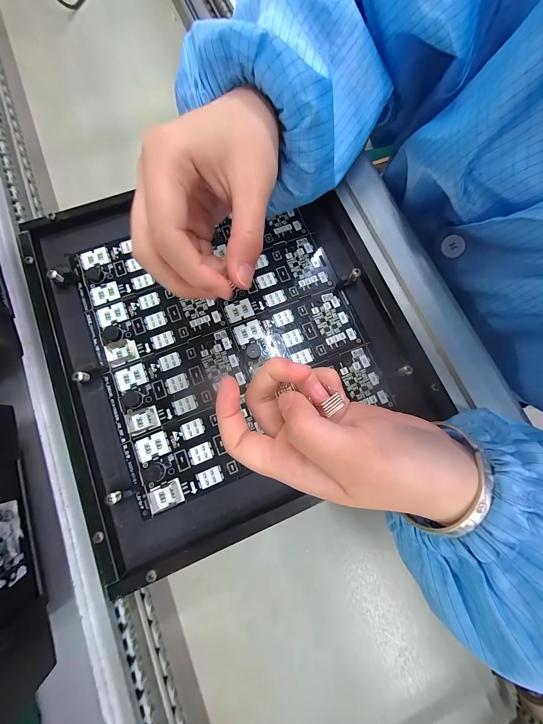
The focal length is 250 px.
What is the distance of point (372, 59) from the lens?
6.90 inches

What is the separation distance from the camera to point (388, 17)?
161 millimetres

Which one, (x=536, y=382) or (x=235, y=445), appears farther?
(x=536, y=382)

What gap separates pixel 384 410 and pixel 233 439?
0.300 feet

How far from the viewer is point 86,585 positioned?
16.3 centimetres

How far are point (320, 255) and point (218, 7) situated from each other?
1.284 feet

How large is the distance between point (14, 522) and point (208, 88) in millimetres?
257

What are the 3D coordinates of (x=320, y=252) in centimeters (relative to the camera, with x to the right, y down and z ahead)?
(4.4, -9.8, 22.4)

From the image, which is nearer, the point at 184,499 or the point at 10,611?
the point at 10,611

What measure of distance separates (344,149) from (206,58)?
0.105m

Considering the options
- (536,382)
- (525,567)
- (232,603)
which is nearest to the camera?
(525,567)

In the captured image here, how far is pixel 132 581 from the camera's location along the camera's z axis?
0.525 ft

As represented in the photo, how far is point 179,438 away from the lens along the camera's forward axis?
188mm

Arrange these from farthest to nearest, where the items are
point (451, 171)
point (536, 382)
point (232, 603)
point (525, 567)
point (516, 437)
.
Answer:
point (232, 603)
point (536, 382)
point (451, 171)
point (516, 437)
point (525, 567)

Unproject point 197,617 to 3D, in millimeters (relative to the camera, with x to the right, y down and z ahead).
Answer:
(-75, 258, 252)

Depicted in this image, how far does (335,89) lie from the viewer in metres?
0.179

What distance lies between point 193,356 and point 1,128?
31.9 cm

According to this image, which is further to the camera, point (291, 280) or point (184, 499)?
point (291, 280)

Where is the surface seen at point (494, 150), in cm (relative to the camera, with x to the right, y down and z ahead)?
(13.0, -12.3, 14.5)

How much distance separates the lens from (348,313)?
0.213 meters

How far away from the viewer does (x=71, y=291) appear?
21.0 centimetres

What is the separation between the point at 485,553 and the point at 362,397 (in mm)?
109

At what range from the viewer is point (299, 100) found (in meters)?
0.125
